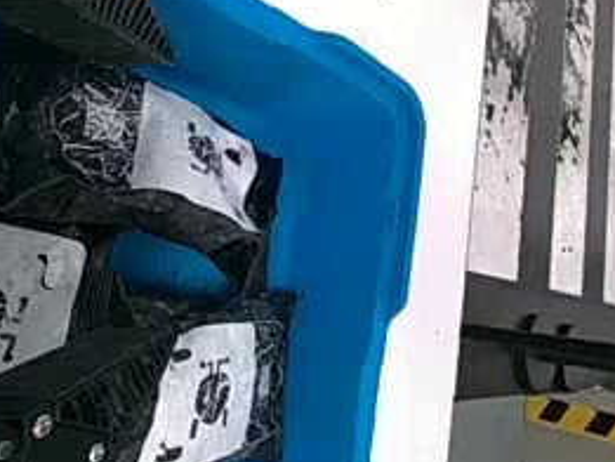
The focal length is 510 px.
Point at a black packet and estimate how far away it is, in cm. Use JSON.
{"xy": [104, 154], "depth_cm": 18.3}
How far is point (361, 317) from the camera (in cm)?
26.1
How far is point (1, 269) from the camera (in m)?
0.165
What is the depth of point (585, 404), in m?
2.111
